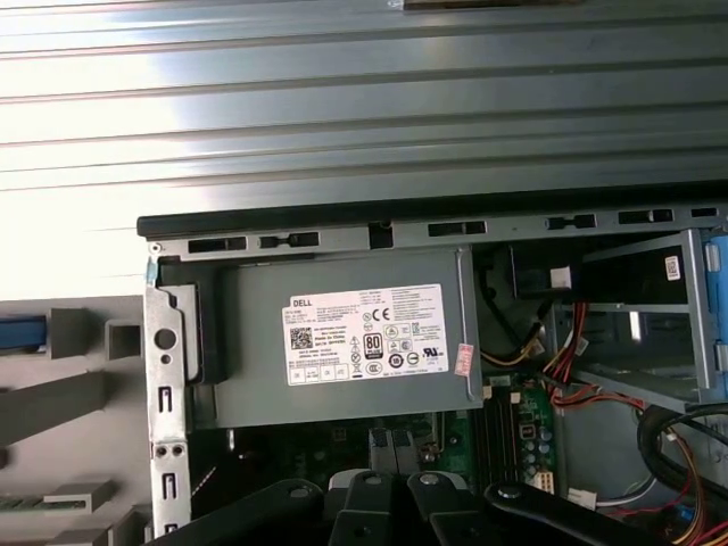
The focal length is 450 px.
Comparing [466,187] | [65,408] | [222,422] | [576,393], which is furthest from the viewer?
[466,187]

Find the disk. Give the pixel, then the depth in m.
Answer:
[21,332], 0.304 m

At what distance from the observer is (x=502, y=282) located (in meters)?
0.369

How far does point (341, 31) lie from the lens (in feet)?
1.271

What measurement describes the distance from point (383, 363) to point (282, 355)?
0.048 m

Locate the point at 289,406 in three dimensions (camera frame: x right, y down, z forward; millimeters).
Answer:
(-35, 61, 214)

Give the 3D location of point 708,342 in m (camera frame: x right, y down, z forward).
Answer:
(0.164, 0.031, 0.212)

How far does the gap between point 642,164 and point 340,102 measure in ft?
0.874

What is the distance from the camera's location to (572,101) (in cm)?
38.8

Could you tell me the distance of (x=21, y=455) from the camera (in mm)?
357

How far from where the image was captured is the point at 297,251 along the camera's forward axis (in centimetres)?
20.8

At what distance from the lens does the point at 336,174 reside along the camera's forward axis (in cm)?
38.1

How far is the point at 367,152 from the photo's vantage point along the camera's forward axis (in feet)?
1.253

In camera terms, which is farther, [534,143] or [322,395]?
[534,143]

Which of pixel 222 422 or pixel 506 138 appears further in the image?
pixel 506 138

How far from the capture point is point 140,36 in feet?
1.259

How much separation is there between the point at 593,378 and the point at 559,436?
7.2 cm

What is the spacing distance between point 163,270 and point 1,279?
0.268m
